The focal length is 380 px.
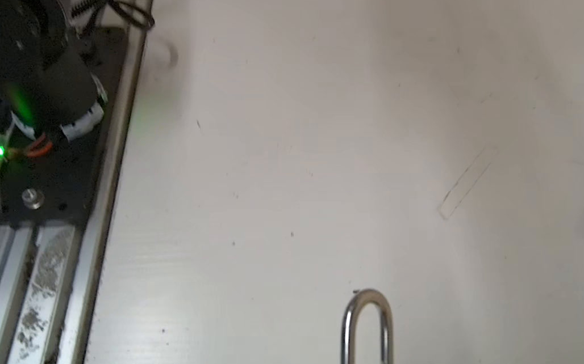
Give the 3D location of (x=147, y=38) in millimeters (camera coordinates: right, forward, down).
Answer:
(-142, 402, -132)

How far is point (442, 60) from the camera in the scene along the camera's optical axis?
1.280 ft

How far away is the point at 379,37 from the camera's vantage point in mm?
408

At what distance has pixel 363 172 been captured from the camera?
31.8 centimetres

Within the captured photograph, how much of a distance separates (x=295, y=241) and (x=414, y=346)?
107 mm

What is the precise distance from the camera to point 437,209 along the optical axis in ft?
0.985

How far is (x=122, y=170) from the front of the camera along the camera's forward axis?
31.9cm

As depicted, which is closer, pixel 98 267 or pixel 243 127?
pixel 98 267

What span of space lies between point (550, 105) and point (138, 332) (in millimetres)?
400

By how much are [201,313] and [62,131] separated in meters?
0.178

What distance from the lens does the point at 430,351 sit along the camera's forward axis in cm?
24.3

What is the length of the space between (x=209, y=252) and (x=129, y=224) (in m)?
0.066

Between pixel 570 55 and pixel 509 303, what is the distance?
28.3 cm

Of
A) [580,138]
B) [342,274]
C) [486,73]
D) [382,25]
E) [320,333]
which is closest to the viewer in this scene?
[320,333]

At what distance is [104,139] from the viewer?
0.330 metres

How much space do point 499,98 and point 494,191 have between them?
0.343ft

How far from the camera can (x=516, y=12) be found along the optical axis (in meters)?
0.434

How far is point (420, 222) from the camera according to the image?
29.4cm

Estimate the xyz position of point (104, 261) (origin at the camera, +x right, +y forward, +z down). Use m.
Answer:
(-0.134, 0.280, 0.055)

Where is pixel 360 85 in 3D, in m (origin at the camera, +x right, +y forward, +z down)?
(0.067, 0.371, -0.085)

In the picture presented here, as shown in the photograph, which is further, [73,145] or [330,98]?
[330,98]

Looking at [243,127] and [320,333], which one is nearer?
[320,333]

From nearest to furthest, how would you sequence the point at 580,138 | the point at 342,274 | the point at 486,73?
the point at 342,274 → the point at 580,138 → the point at 486,73
